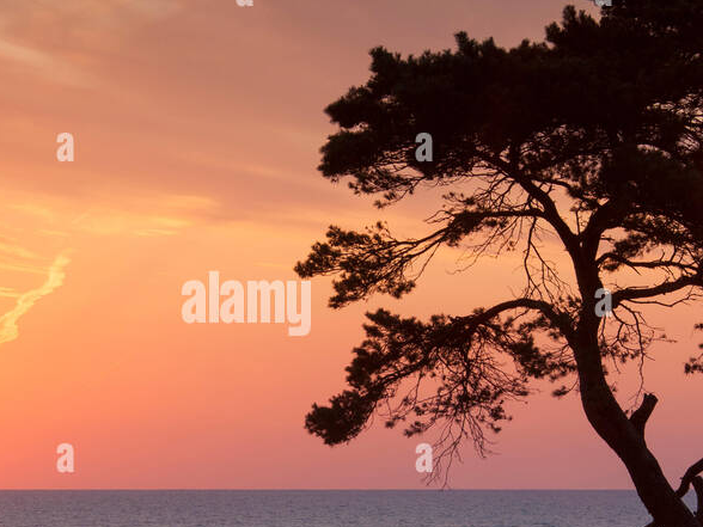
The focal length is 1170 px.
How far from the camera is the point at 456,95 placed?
2173cm

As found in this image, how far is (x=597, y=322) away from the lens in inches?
916

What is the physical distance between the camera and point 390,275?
2374 cm

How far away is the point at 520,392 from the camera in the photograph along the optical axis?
2397 cm

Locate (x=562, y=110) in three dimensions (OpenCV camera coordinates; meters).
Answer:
(3.72, -2.70, 21.67)

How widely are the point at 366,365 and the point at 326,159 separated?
409 centimetres

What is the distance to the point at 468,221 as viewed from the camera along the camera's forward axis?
76.2 ft

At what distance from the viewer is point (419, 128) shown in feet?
73.3

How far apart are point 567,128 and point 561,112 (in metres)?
0.67

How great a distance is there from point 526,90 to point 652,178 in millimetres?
2720

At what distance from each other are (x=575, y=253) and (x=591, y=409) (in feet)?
9.86

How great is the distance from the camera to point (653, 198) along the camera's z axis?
2115 centimetres

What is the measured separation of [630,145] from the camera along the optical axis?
847 inches

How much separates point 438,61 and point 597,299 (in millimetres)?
5408

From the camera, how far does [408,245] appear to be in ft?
78.0

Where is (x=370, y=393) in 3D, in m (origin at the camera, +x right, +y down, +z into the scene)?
(0.36, 2.58, 23.26)

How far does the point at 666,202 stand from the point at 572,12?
15.8 feet

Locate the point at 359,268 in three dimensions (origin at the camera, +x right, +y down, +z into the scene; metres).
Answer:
(0.14, 0.11, 23.65)
